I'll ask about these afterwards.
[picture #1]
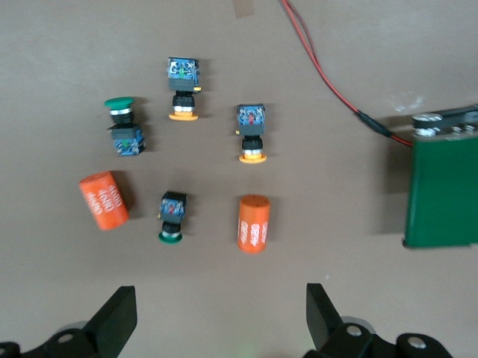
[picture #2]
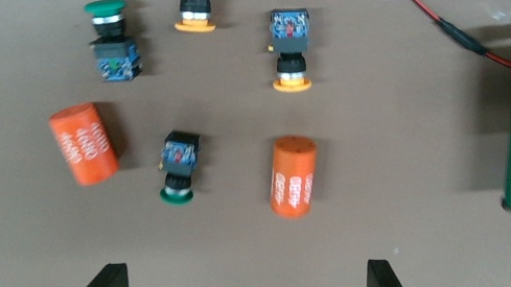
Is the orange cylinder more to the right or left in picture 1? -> left
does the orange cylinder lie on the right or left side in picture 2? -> left
